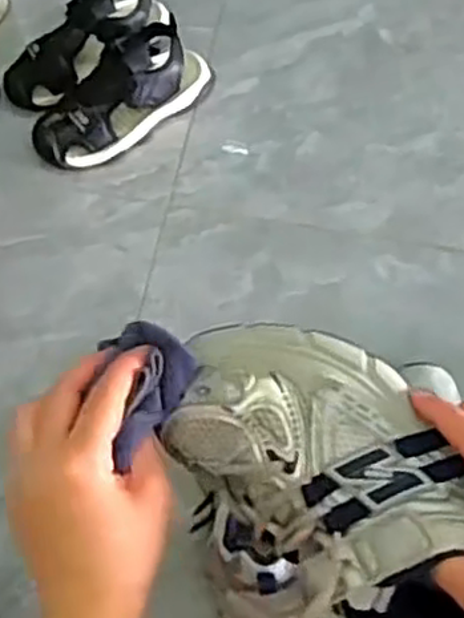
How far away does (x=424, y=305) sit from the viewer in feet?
3.001

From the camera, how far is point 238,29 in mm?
1091

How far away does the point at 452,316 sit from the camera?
0.908 metres

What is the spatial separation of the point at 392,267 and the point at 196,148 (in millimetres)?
279

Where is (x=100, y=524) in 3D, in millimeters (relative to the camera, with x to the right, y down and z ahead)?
(-60, 95, 396)

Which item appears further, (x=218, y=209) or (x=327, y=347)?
(x=218, y=209)

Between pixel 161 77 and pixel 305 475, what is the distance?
0.658 meters

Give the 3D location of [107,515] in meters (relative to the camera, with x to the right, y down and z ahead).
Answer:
(-0.057, 0.092, 0.399)

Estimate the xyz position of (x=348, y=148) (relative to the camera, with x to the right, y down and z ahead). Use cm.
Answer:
(14.3, -19.7, 101.5)

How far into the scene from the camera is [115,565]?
39.8 centimetres

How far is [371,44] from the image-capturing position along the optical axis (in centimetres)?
105.7

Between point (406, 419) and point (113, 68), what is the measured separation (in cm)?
65.7

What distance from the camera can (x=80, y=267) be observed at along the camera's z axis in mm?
950

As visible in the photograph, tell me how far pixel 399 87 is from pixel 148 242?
0.368m

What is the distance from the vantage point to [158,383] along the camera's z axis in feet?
1.441

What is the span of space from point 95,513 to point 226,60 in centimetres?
79.0

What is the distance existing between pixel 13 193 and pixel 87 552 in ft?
2.212

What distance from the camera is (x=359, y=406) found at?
43.5 cm

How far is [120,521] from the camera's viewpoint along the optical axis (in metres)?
0.403
